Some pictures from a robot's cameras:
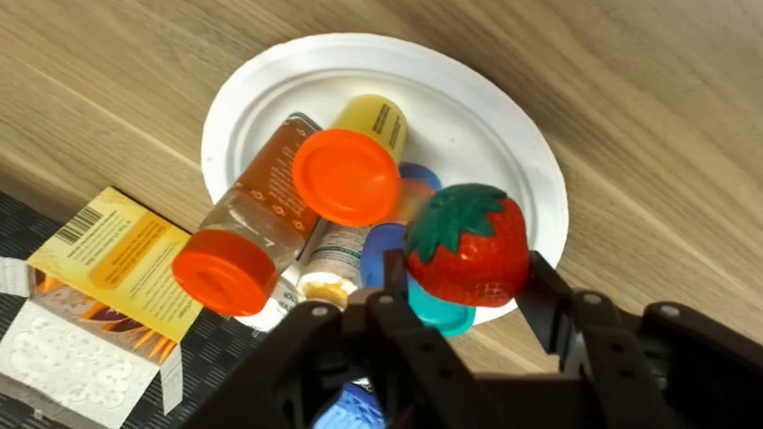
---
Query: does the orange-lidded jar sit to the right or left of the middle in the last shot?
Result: Left.
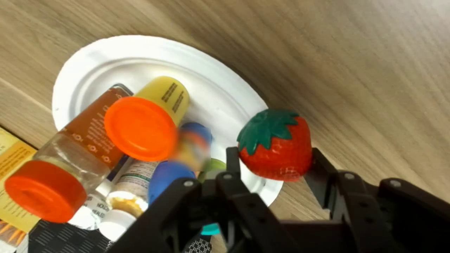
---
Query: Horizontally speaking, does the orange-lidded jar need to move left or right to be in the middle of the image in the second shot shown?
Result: Right.
